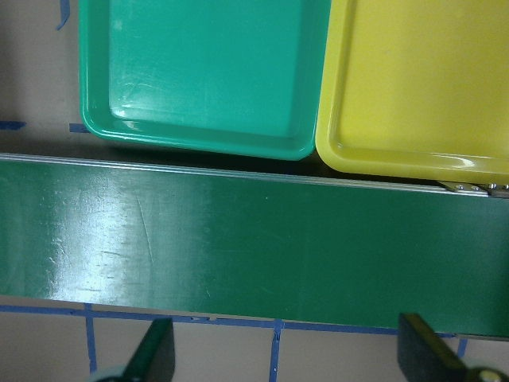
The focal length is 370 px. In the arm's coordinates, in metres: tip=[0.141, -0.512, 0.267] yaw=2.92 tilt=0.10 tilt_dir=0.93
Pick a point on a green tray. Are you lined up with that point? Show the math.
Green tray: at (219, 76)
Going straight down, the gripper lands at: (277, 209)
Gap right in the picture ≈ -0.057 m
Gap up in the picture ≈ 0.132 m
Picture right, in the arm's axes = (cos(yaw), sin(yaw)) = (cos(2.92), sin(2.92)) = (-0.976, 0.220)
Picture up, in the arm's axes = (-sin(yaw), cos(yaw)) = (-0.220, -0.976)
Move = gap right × picture right + gap up × picture up = -0.057 × (-0.976, 0.220) + 0.132 × (-0.220, -0.976) = (0.027, -0.141) m
Target = tip + move = (0.141, -0.512) + (0.027, -0.141) = (0.168, -0.653) m
Distance to move = √(0.027² + (-0.141)²) = 0.144 m
Lined up (within 0.02 m)? 0.144 ≥ 0.02, so no
